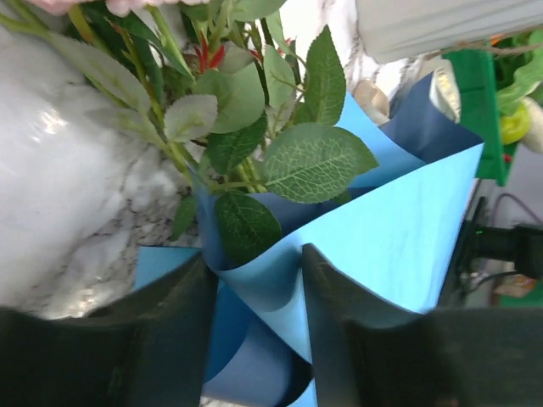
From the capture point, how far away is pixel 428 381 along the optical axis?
0.112 feet

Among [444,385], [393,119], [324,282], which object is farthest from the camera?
[393,119]

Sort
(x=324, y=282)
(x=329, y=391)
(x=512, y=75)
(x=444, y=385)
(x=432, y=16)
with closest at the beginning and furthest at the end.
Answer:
(x=444, y=385) → (x=329, y=391) → (x=324, y=282) → (x=432, y=16) → (x=512, y=75)

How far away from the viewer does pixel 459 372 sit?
30 mm

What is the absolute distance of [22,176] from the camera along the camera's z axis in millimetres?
143

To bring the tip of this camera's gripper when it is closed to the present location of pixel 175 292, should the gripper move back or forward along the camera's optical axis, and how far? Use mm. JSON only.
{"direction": "back", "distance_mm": 60}

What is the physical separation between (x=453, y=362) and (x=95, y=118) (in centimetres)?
17.7

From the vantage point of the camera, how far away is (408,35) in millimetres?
299

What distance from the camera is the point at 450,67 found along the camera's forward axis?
0.475 m

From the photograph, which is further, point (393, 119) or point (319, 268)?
point (393, 119)

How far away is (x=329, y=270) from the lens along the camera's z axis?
106 mm

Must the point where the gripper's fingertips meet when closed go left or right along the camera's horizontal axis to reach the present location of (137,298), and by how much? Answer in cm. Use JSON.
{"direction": "left", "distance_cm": 2.9}

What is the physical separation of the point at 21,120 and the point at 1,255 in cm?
5.8

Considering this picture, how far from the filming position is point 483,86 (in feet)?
1.537

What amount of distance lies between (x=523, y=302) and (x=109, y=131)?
0.909 meters

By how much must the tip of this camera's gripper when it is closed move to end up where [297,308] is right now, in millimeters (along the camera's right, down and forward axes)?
(17, 28, 5)

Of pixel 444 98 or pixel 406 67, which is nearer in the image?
pixel 406 67

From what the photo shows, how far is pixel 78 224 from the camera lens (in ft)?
0.524

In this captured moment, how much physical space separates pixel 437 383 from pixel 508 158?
0.686m

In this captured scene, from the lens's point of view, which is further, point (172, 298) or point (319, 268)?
point (319, 268)

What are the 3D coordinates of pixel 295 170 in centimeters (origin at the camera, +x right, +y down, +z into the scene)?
(0.9, -1.5, 14.0)

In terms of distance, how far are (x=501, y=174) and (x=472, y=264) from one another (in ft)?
0.617

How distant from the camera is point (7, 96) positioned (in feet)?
0.450

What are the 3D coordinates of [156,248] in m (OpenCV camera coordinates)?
(-0.067, 0.024, 0.189)

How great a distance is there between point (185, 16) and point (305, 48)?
0.362 ft

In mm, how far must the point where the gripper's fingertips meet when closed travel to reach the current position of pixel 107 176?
87

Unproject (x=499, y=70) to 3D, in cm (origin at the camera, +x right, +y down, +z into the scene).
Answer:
(32.2, -19.6, 46.9)
